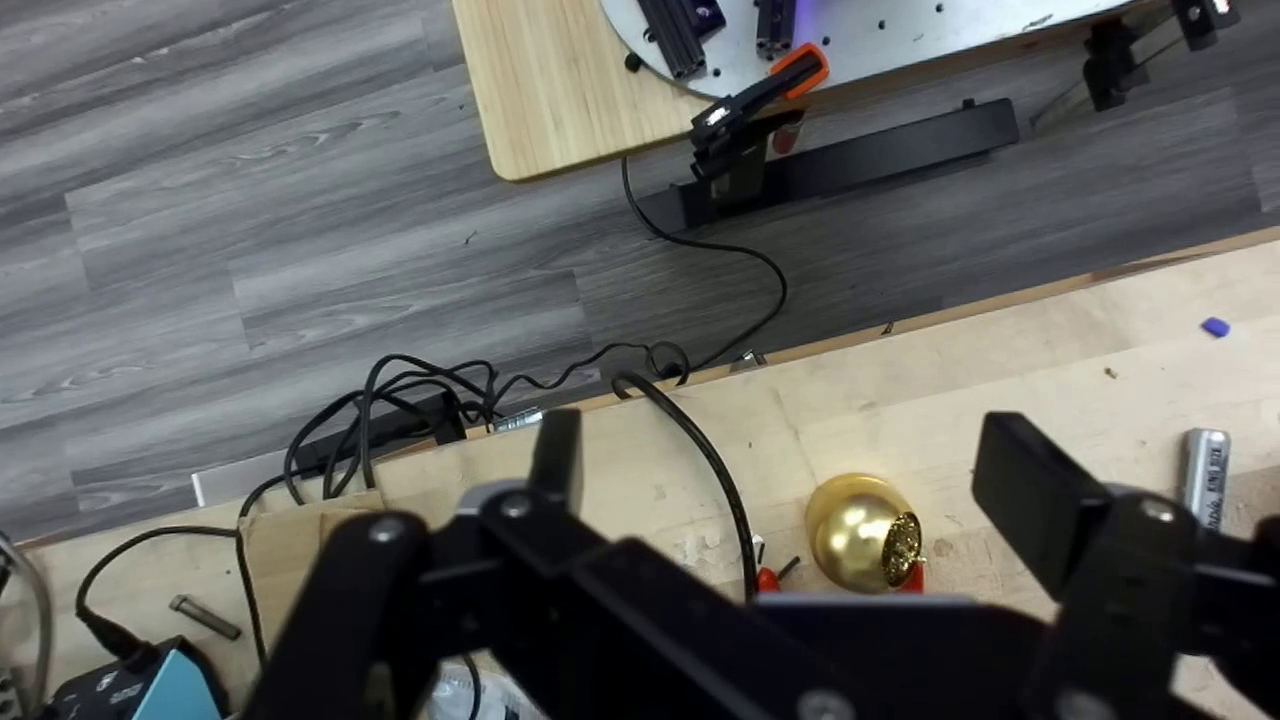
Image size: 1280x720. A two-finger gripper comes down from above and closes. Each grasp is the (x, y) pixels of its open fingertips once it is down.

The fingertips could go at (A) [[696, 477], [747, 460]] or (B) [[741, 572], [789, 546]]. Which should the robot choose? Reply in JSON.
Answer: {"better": "A", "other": "off_balance"}

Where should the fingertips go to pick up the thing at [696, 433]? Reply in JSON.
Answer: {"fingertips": [[707, 488], [747, 470]]}

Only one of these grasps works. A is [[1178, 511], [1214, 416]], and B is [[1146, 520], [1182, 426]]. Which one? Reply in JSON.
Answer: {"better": "A", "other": "slips"}

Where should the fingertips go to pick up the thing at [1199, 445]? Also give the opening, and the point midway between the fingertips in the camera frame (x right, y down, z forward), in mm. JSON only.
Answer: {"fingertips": [[1163, 462], [1231, 470]], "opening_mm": 39, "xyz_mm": [344, 65, 458]}

